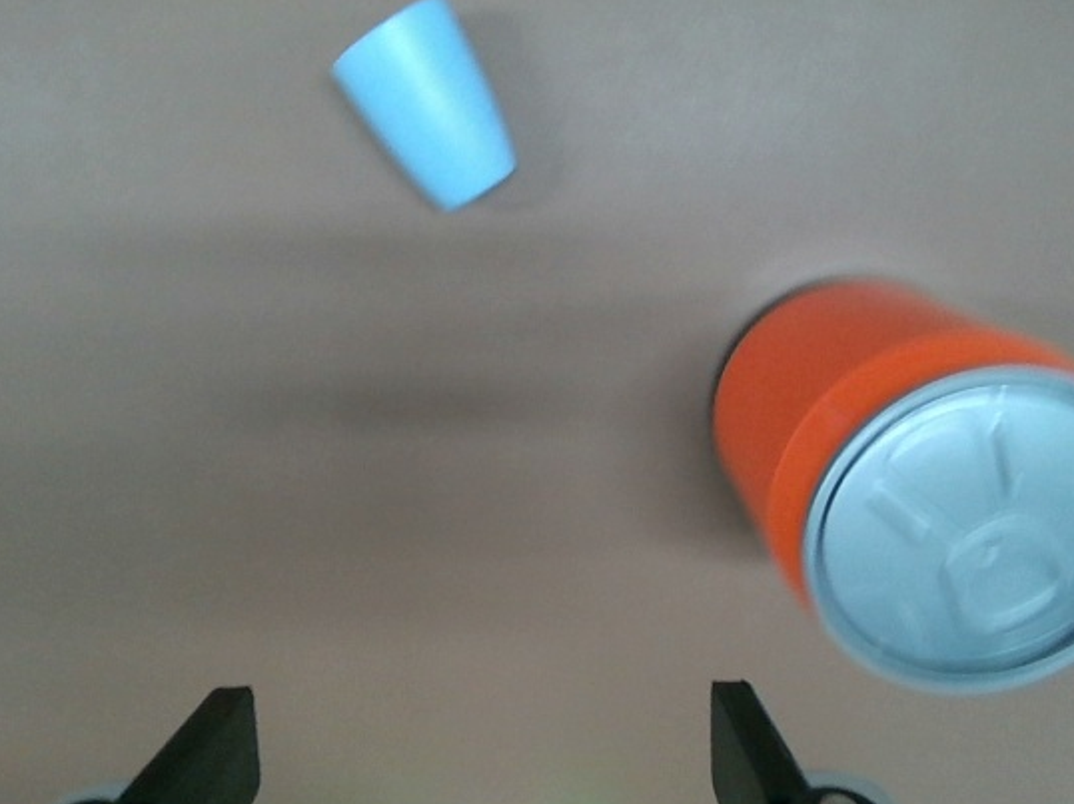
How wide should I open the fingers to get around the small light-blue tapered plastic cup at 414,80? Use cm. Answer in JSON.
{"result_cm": 7.2}
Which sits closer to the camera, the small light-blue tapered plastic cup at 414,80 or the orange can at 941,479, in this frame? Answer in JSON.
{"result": "orange can"}
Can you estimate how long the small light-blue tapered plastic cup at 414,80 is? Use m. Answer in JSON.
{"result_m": 0.106}
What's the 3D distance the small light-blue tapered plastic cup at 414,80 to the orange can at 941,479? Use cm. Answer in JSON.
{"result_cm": 34.1}
